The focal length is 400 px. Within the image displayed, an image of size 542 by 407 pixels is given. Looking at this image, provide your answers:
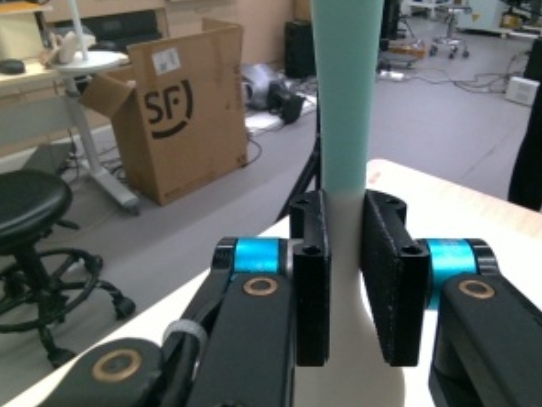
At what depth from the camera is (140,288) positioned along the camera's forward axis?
4.604ft

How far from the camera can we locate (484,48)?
4.095m

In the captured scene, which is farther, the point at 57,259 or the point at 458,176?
the point at 458,176

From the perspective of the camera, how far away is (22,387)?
1122mm

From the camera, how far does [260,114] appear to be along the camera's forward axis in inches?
101.47

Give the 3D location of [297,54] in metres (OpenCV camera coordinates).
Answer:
(0.217, -1.191, 3.175)

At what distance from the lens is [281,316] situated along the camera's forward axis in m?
0.061

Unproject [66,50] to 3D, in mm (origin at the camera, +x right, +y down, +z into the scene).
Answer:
(-640, -482, 1312)

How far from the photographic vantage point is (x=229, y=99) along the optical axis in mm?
1846

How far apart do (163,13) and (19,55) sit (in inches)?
55.94

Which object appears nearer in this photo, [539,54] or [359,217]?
[359,217]

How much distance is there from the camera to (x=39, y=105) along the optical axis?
176.1 centimetres

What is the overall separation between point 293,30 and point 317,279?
3.330 m

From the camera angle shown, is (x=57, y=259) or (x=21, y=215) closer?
(x=21, y=215)

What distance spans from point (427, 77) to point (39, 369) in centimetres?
327.9

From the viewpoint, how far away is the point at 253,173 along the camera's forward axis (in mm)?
2046

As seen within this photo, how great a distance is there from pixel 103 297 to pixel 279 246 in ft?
4.709
